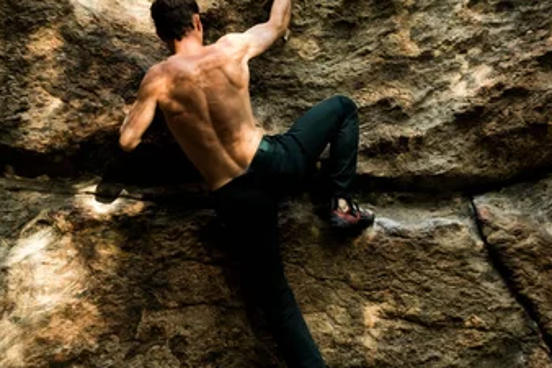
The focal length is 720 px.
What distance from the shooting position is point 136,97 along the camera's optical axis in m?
4.69

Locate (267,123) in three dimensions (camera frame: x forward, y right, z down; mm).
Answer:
(4911, -61, -412)

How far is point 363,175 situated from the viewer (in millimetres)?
4845

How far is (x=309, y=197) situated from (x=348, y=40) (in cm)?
114

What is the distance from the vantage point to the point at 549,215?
15.1ft

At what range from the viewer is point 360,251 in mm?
4628

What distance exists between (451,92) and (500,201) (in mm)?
795

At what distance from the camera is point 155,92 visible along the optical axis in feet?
14.4

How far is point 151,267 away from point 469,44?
258 centimetres

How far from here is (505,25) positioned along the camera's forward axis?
485 centimetres

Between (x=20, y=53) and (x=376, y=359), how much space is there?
304 cm

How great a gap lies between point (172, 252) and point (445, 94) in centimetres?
209

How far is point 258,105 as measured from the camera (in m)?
4.94

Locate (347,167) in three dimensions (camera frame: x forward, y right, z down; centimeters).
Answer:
(450, 44, -10)

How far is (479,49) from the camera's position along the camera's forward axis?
4844mm

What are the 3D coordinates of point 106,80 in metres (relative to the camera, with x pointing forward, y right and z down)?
(4.77, -1.12, -0.68)

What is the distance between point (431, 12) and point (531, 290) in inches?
77.4

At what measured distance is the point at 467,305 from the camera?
14.8ft
